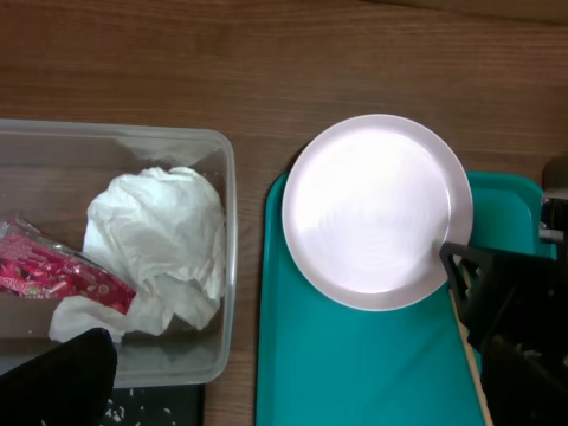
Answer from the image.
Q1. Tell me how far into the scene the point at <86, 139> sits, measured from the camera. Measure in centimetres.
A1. 30.3 centimetres or so.

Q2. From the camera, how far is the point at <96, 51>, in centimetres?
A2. That's 39.4 centimetres.

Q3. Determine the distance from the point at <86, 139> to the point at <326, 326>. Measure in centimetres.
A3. Straight line: 26.6 centimetres.

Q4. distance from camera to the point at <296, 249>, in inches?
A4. Roughly 14.2 inches from the viewpoint.

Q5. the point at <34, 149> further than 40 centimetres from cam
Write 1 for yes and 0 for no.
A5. 0

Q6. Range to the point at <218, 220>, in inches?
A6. It's about 14.2 inches away.

